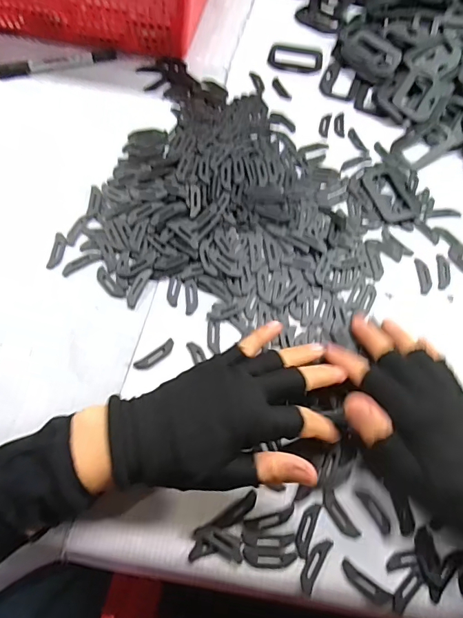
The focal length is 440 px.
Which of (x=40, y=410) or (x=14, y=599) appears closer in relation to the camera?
(x=40, y=410)

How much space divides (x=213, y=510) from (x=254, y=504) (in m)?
0.028

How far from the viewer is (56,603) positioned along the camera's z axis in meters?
0.400

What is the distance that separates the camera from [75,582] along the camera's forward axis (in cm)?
40.0

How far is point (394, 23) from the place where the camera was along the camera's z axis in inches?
20.49

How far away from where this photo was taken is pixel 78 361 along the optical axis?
0.336 metres

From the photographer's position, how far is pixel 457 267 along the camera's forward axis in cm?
38.5

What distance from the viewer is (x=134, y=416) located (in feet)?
0.872

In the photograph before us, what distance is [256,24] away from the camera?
528 millimetres

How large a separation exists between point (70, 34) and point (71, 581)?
0.565m

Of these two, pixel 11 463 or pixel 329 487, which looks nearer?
pixel 11 463

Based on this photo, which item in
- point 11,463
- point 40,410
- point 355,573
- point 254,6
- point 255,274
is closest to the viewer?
point 11,463

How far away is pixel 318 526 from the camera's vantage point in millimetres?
292

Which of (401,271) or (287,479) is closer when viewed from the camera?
(287,479)

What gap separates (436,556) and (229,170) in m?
0.346

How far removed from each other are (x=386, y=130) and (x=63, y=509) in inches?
17.61

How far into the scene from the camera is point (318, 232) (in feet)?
1.281

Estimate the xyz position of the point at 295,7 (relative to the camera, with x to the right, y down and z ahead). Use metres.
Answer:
(0.079, -0.376, 0.543)

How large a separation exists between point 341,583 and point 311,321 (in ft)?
0.600

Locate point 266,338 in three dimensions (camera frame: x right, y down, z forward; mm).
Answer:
(25, 21, 316)

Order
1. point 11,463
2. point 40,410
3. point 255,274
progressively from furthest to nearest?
point 255,274 → point 40,410 → point 11,463

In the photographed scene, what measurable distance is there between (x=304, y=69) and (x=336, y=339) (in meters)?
0.333

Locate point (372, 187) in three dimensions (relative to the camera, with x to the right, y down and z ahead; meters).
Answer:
(0.136, -0.117, 0.420)
